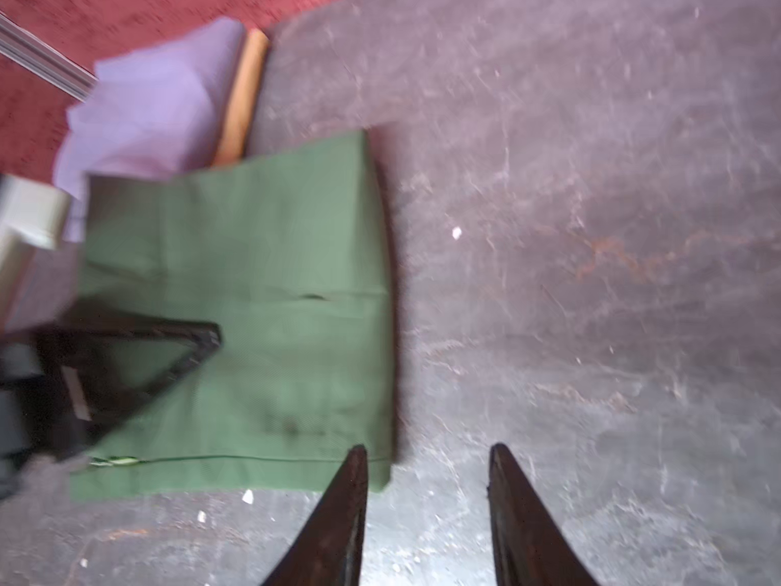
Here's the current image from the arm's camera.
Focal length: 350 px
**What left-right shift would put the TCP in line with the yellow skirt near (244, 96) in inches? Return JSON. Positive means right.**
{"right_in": -7.5}

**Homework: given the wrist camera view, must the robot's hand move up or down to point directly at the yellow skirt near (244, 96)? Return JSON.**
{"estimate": "up"}

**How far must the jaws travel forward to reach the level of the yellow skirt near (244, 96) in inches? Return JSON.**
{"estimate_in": 14.1}

